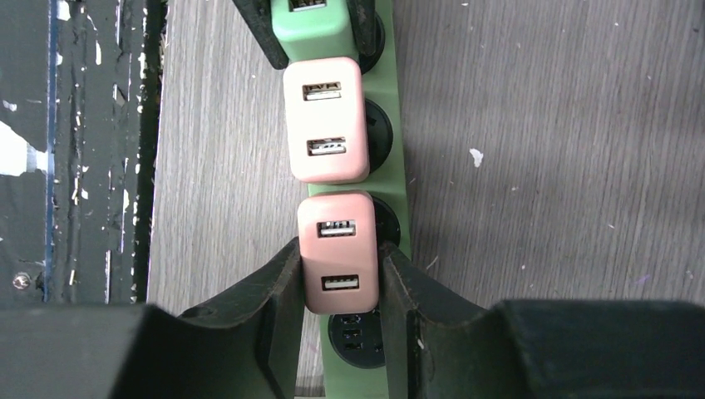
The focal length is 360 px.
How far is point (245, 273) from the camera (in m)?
0.222
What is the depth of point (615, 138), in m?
0.191
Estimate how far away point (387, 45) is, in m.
0.163
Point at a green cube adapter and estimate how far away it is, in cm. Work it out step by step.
Location: (312, 27)
Edge pixels: (273, 31), (351, 28)
Size in the image = sqrt((351 - 273)^2 + (31 - 28)^2) = 78 px
Real size: about 2.5 cm
Distance from the camera = focal length * real size / size in the image = 360 * 2.5 / 78 = 11.5 cm
